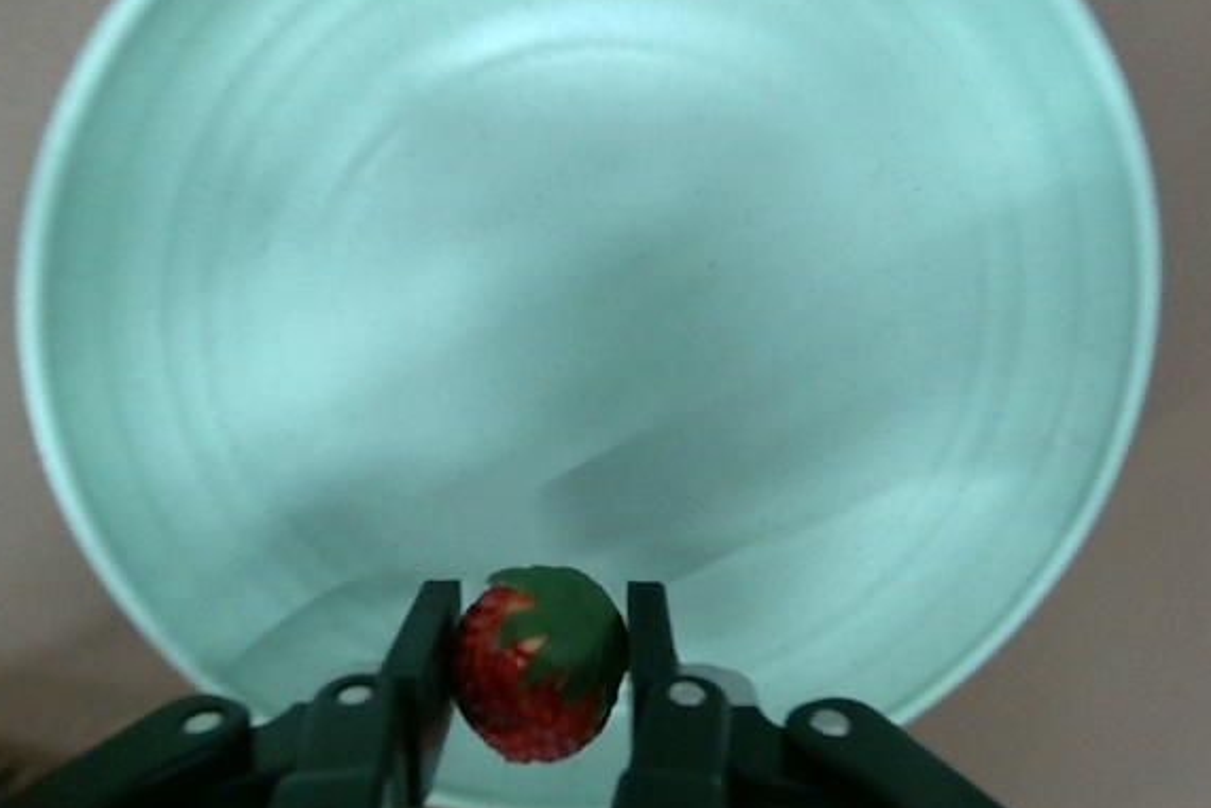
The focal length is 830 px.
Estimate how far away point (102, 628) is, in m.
0.181
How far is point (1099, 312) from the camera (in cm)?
15.4
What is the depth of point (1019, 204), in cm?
15.4
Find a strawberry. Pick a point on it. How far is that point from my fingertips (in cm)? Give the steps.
Where the fingertips would meet: at (540, 629), depth: about 16.4 cm
Strawberry: at (537, 671), depth: about 13.2 cm
Forward = object depth - fingertip depth = 13.2 - 16.4 = -3.2 cm
Right of the fingertips: about 0.2 cm
Down from the fingertips: about -0.5 cm
Distance = sqrt(forward^2 + right^2 + down^2) = sqrt((-3.2)^2 + 0.2^2 + (-0.5)^2) = 3.2 cm
